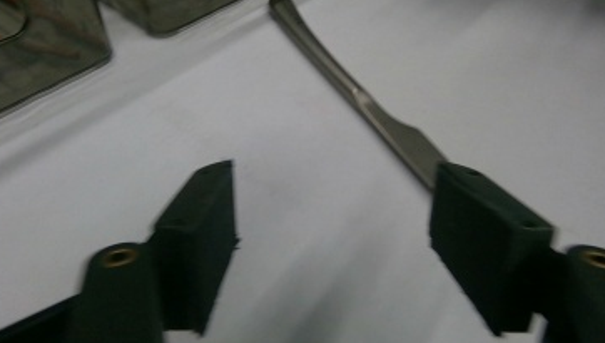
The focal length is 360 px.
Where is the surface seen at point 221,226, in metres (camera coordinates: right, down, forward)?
(-0.019, 0.013, 0.084)

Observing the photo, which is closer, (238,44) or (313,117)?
(313,117)

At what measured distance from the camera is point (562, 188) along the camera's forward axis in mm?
181

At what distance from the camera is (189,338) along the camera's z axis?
4.76 inches

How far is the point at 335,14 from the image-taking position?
0.829 feet

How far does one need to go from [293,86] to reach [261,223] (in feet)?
0.29

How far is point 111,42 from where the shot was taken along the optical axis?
0.672ft

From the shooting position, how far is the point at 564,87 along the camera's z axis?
0.768ft

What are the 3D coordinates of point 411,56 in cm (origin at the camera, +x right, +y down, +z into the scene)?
(7.1, -7.5, 23.5)

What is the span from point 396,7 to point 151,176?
0.22 meters

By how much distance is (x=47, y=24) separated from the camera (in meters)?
0.16

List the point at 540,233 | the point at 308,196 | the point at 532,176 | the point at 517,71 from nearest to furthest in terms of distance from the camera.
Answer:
1. the point at 540,233
2. the point at 308,196
3. the point at 532,176
4. the point at 517,71

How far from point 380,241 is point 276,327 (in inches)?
2.12

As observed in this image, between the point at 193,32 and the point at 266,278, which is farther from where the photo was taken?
the point at 193,32

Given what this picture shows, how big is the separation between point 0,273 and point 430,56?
0.808 ft

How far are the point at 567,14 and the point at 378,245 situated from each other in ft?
0.95

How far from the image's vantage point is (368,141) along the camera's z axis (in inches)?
7.23

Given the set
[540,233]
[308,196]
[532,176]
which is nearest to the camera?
[540,233]

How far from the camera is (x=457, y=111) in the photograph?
207mm

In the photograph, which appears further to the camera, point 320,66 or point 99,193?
point 320,66

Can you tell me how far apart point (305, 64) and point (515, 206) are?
6.40 inches

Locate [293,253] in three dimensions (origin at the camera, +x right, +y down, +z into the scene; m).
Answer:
(-0.004, 0.032, 0.143)

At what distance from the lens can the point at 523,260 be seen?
6.9cm
